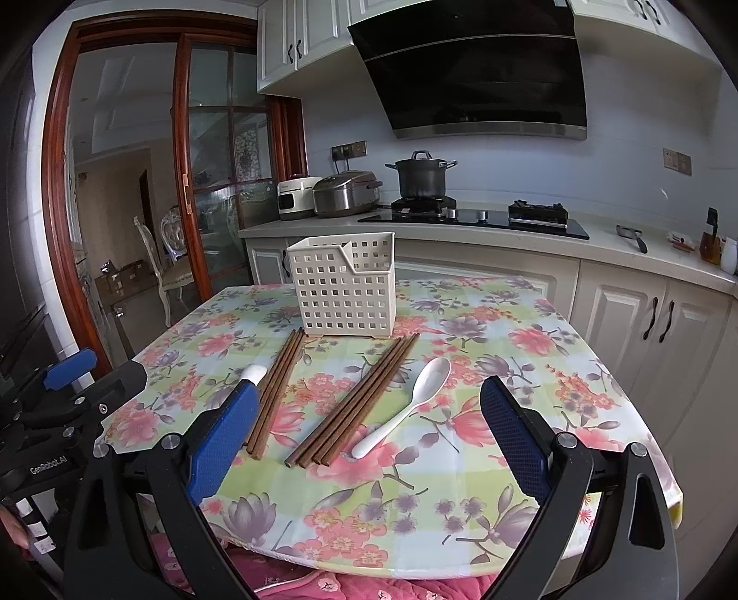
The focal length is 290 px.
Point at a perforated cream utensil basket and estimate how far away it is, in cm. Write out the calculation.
Location: (342, 276)
Edges: (295, 287), (394, 284)
Apparent size = sqrt((394 - 295)^2 + (287 - 284)^2) = 99 px
True size: about 14.8 cm
Distance from the camera = focal length * true size / apparent size = 290 * 14.8 / 99 = 43.4 cm
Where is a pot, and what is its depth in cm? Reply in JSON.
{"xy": [421, 176], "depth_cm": 98.8}
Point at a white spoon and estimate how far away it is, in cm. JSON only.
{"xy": [437, 371], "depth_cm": 32.3}
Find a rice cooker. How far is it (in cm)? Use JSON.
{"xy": [295, 203], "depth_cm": 138.6}
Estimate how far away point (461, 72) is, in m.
0.810
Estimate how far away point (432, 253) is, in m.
0.853
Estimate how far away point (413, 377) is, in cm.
34.4
